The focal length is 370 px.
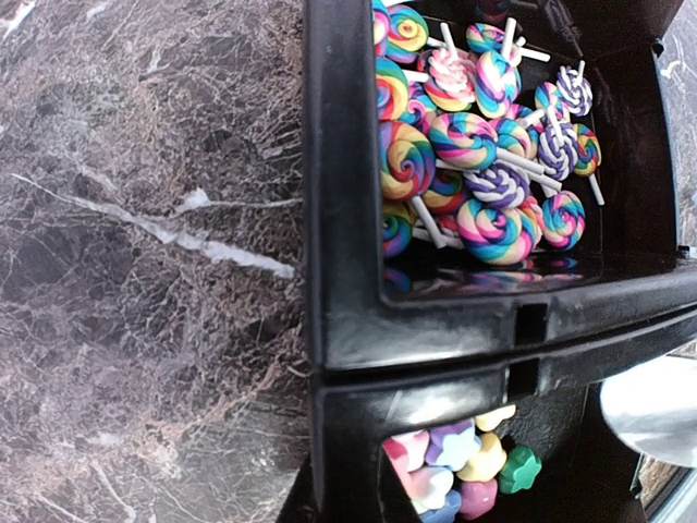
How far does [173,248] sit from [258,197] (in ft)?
0.11

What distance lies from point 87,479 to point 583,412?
0.787 ft

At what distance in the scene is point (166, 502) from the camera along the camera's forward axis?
12.1 centimetres

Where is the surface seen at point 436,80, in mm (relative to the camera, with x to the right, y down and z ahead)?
(34, -64, 117)

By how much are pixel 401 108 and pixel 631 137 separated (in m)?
0.12

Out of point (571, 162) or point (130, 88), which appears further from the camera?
point (571, 162)

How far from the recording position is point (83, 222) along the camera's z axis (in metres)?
0.11

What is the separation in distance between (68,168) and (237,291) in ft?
0.26

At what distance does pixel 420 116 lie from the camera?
0.12 meters

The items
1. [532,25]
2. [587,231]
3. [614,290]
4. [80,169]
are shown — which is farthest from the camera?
[587,231]

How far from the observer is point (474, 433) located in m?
0.13

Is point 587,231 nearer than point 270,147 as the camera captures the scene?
No

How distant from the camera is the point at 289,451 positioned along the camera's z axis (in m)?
0.13

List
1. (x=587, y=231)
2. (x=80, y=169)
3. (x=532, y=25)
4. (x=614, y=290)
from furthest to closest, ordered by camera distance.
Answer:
(x=587, y=231)
(x=532, y=25)
(x=80, y=169)
(x=614, y=290)

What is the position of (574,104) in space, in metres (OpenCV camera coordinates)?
(0.112, -0.076, 0.143)

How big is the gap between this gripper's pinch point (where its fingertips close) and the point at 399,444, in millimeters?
35

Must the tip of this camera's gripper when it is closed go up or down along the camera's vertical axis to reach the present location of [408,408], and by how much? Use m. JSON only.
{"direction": "up", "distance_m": 0.032}

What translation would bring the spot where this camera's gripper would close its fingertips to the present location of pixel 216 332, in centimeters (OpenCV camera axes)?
(-4.5, -3.0, 3.0)

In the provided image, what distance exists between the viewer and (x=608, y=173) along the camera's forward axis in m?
0.15

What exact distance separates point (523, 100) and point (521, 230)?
0.07 metres

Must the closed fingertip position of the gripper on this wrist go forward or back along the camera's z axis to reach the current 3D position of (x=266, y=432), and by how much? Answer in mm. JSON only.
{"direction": "forward", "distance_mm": 36}

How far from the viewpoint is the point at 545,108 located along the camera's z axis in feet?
0.44

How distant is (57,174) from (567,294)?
0.15 metres

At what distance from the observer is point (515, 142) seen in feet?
0.41

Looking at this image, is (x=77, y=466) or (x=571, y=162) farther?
(x=571, y=162)

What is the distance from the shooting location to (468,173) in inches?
4.67

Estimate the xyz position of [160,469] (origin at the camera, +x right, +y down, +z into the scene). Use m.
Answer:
(-0.070, 0.081, 0.120)
